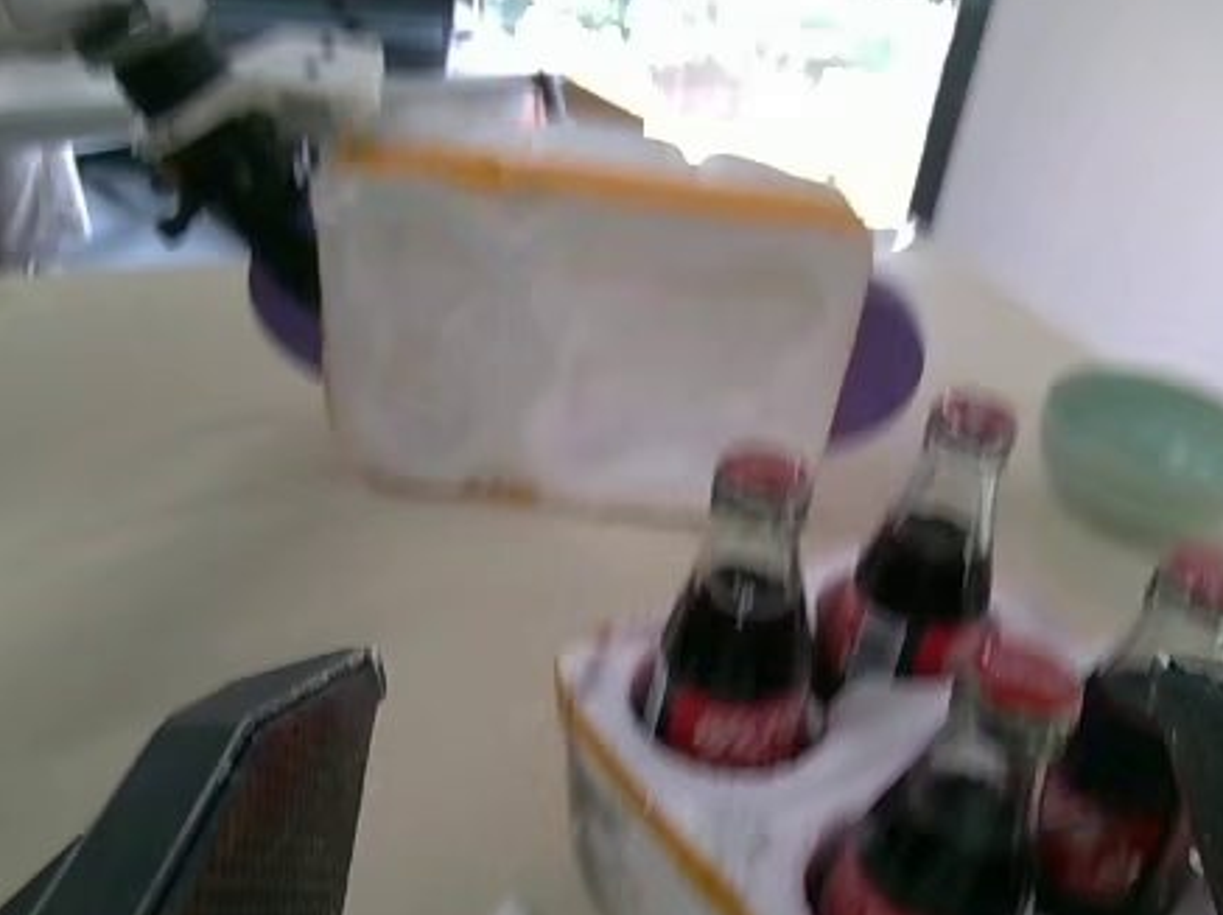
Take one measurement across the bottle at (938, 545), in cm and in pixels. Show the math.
Actual size ≈ 9.9 cm
Opposite edges: (862, 675), (1014, 417)
Apparent size = sqrt((1014 - 862)^2 + (675 - 417)^2) = 299 px
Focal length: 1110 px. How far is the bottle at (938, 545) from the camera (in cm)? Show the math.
Depth = focal length * actual size / apparent size = 1110 * 9.9 / 299 = 36.8 cm
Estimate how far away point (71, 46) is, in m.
0.420
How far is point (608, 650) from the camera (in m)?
0.373
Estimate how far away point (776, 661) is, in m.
0.334
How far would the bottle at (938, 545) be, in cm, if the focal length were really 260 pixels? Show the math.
Depth = focal length * actual size / apparent size = 260 * 9.9 / 299 = 8.6 cm
